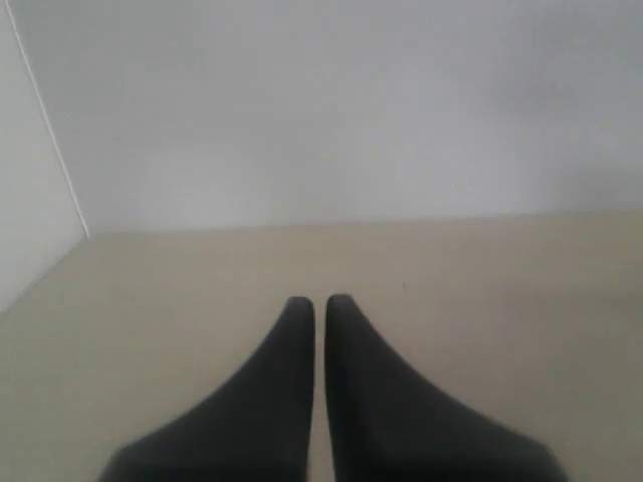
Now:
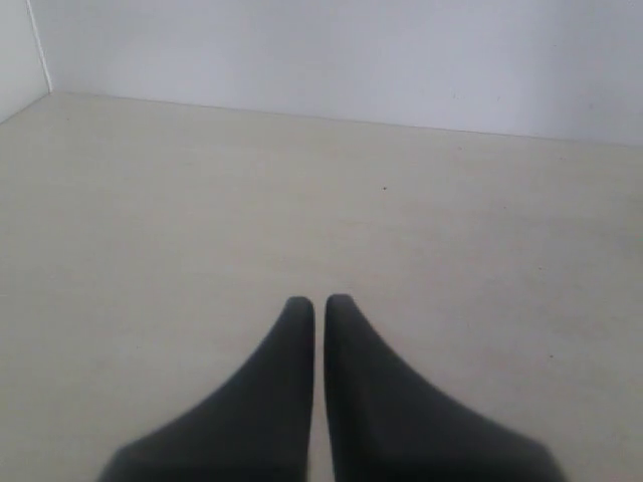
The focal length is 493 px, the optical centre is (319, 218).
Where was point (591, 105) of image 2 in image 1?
[585, 181]
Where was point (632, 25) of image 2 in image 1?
[605, 106]
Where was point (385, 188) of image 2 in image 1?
[400, 290]
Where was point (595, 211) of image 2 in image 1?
[609, 285]
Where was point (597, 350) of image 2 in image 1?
[633, 440]
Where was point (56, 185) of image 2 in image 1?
[95, 334]
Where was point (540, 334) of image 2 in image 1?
[573, 430]
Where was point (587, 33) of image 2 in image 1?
[564, 119]
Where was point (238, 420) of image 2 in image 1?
on the gripper
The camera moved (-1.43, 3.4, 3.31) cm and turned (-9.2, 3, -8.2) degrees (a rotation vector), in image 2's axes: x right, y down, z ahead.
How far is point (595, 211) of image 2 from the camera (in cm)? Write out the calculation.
Match in image 1: (609, 285)
Lens distortion: small
Without the rotation = (609, 285) rotated by (9.2, -3, 8.2) degrees = (565, 242)
Disparity in y = 242 - 211 = 31 px
Pixels from centre = 242 - 218 = 24 px
Depth = (focal length * move down - pixels from centre * move ahead) / disparity = (493 * 3.4 - 24 * 3.31) / 31 = (1676.2 - 79.44) / 31 = 1596.76 / 31 = 51.5 cm
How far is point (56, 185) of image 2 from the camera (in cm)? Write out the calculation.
Match in image 1: (95, 334)
Lens distortion: small
Without the rotation = (95, 334) rotated by (9.2, -3, 8.2) degrees = (59, 220)
Disparity in y = 220 - 185 = 35 px
Pixels from centre = 220 - 218 = 2 px
Depth = (focal length * move down - pixels from centre * move ahead) / disparity = (493 * 3.4 - 2 * 3.31) / 35 = (1676.2 - 6.62) / 35 = 1669.58 / 35 = 47.7 cm
